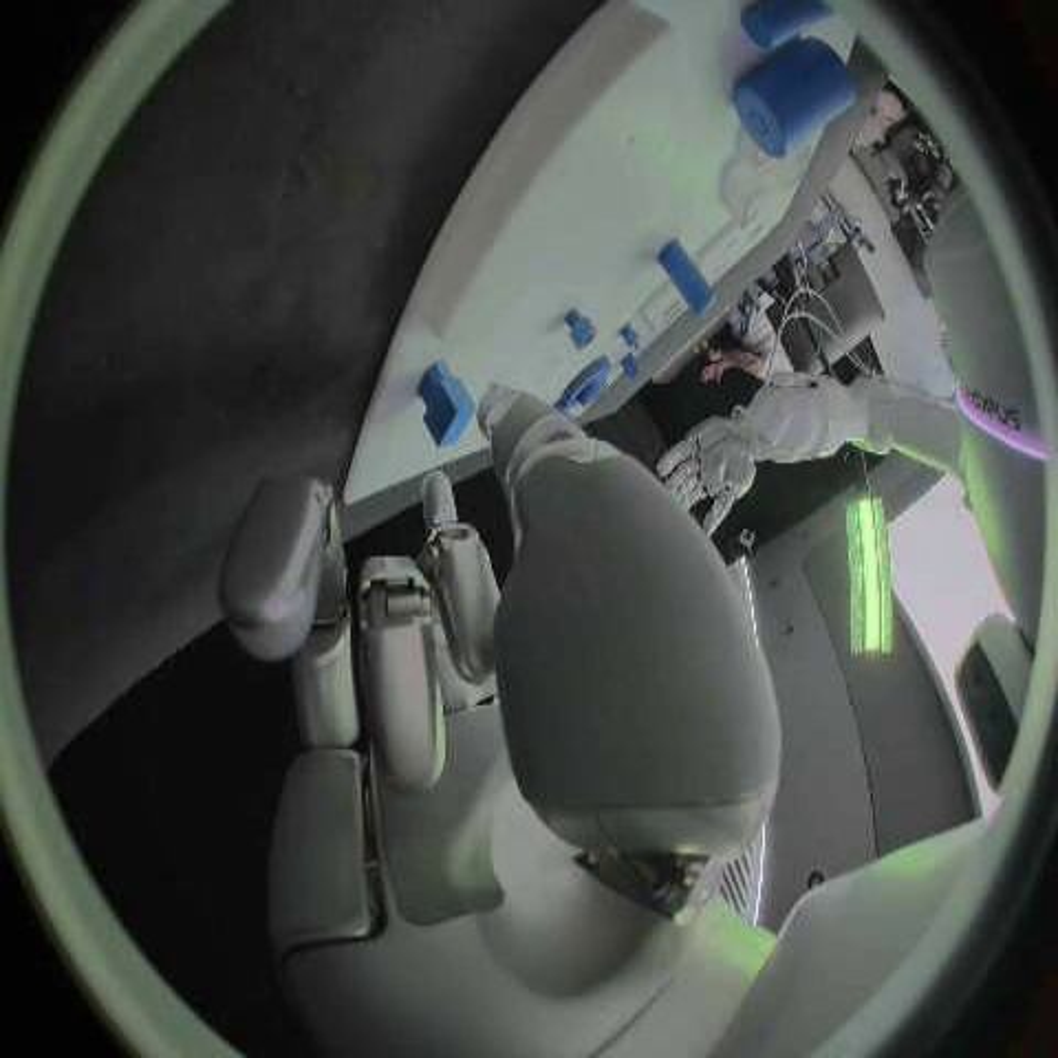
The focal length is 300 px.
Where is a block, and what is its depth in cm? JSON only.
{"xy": [448, 402], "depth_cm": 11.3}
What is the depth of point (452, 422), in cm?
11.4
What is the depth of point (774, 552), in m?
2.26
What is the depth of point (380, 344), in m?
0.09
